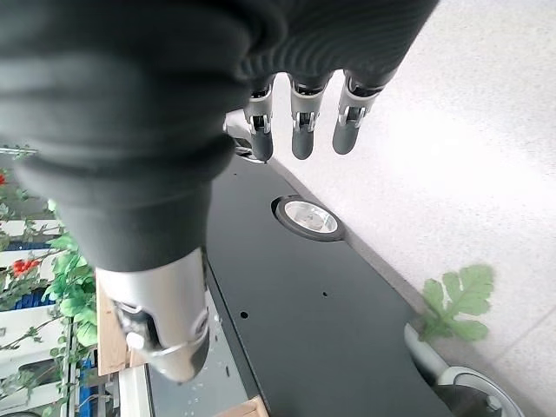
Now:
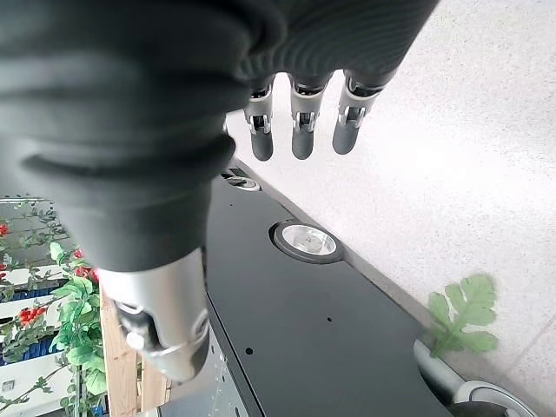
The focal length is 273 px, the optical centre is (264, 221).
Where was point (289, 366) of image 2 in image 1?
[283, 334]
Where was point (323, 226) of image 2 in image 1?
[326, 205]
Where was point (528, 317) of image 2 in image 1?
[523, 311]
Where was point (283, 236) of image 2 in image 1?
[285, 211]
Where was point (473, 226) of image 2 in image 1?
[481, 216]
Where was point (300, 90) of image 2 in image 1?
on the gripper
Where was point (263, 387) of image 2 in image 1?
[256, 352]
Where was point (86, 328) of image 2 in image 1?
[80, 282]
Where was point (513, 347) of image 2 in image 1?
[503, 338]
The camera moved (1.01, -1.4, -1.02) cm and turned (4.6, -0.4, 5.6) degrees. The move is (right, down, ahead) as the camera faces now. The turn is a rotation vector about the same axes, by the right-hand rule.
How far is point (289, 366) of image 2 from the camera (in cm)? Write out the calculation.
In image 1: (283, 334)
Lens distortion: small
Without the rotation = (283, 334) rotated by (-4.6, 0.4, -5.6) degrees = (298, 358)
Shift in x = 298 − 289 = 9 px, too small to triangulate
Depth by eye ≈ 35.1 cm
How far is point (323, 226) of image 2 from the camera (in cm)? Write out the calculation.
In image 1: (326, 205)
Lens distortion: small
Without the rotation = (326, 205) rotated by (-4.6, 0.4, -5.6) degrees = (327, 221)
Shift in y = 221 − 226 = -5 px, too small to triangulate
Depth by eye ≈ 82.6 cm
